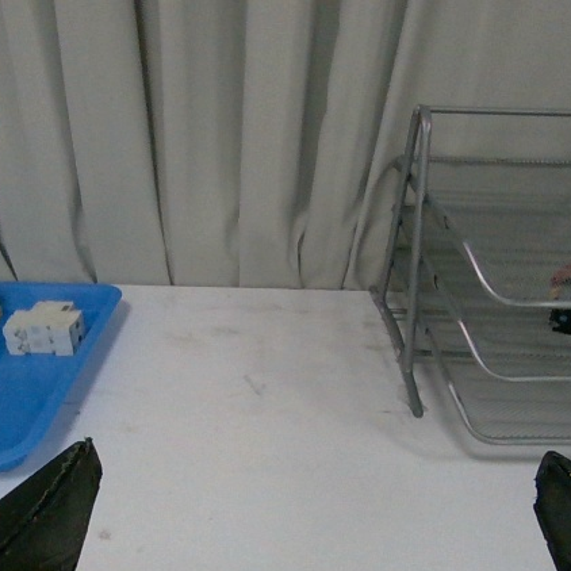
Q1. What's the grasp width for the white breaker block near (52, 328)?
[1] 2.3 centimetres
[2] 8.5 centimetres
[3] 4.4 centimetres
A1. 2

